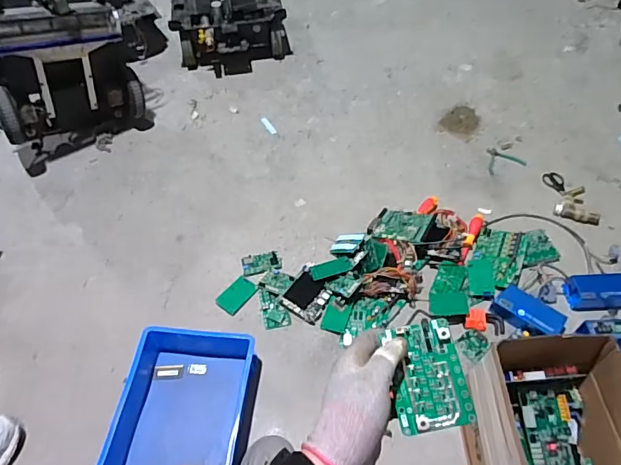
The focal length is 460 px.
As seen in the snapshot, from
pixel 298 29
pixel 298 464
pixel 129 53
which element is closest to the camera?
pixel 298 464

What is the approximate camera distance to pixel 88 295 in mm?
1216

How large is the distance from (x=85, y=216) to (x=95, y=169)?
206mm

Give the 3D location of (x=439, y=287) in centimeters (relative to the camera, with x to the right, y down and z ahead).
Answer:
(32.7, 14.0, 117.7)

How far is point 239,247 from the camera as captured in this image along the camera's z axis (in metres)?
1.293

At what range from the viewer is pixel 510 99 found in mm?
1642

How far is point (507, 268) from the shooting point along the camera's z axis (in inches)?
46.61

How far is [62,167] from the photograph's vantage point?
1535 millimetres

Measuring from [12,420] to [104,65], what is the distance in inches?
42.04

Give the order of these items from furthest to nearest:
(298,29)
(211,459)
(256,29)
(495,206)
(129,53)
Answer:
(298,29)
(256,29)
(129,53)
(495,206)
(211,459)

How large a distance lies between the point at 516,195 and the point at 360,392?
1156 millimetres

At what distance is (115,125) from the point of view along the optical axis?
162.5 centimetres

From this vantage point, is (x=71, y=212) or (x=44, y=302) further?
(x=71, y=212)

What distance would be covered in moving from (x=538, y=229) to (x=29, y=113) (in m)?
1.568

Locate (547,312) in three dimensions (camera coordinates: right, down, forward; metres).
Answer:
(0.561, 0.190, 1.094)

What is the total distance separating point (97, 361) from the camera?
1089 mm

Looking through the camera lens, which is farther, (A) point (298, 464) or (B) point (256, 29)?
(B) point (256, 29)

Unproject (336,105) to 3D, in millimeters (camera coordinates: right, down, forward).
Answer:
(95, -462, 1678)

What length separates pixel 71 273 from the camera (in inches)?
49.52

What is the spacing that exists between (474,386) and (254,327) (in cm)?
50.9

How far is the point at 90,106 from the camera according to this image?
1561 millimetres

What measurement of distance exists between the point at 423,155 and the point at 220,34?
0.880 m

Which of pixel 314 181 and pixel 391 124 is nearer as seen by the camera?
pixel 314 181
